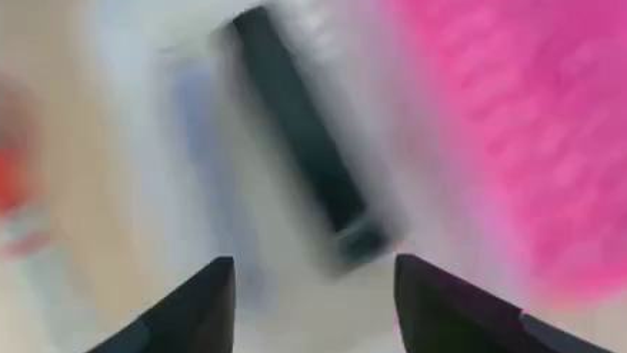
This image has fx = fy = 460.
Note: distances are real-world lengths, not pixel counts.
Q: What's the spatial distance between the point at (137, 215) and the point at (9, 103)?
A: 10.5 cm
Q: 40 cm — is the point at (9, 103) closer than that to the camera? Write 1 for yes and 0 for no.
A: 1
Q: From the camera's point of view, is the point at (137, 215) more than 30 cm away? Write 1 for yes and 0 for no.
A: 0
